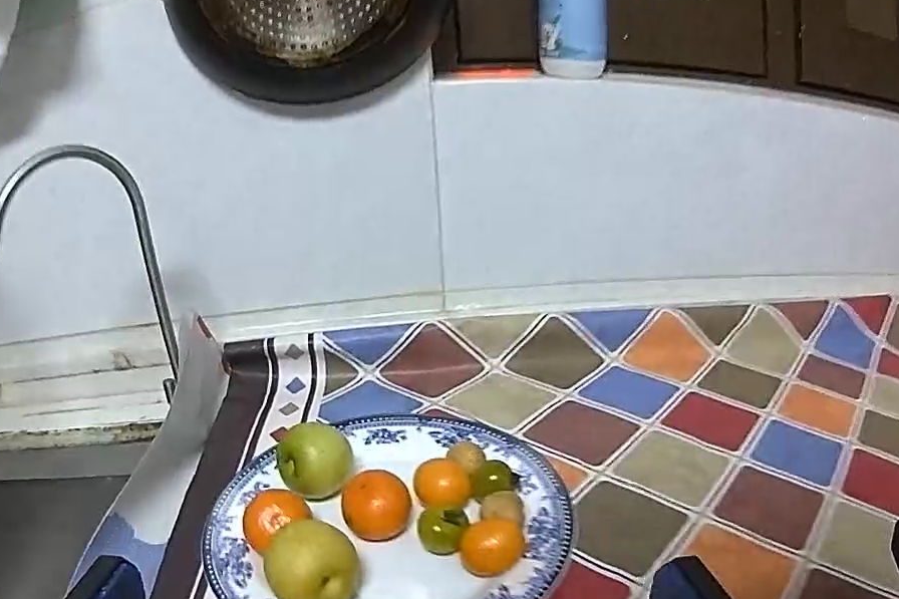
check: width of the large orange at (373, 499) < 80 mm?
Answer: yes
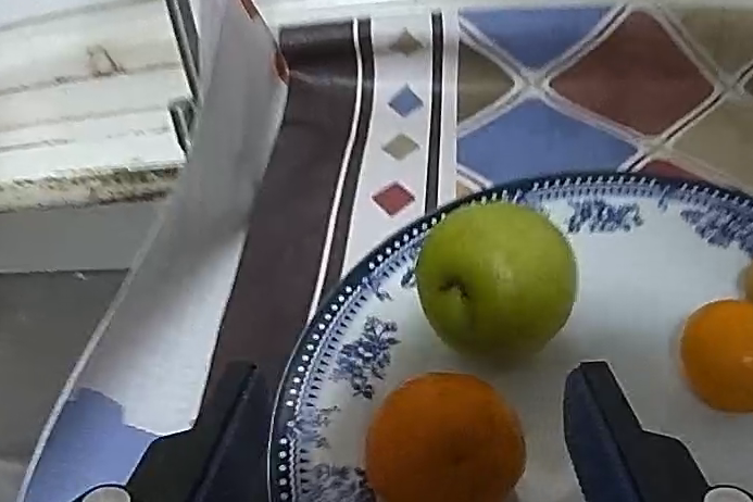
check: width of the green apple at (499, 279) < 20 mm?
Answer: no
